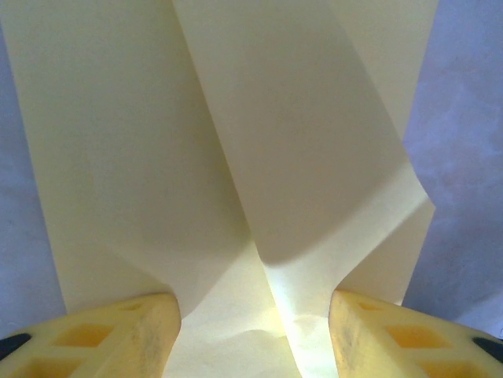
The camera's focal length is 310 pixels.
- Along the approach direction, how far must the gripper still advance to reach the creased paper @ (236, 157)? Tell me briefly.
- 0.3 inches forward.
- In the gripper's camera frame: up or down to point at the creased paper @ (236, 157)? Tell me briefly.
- Up from the camera's view.
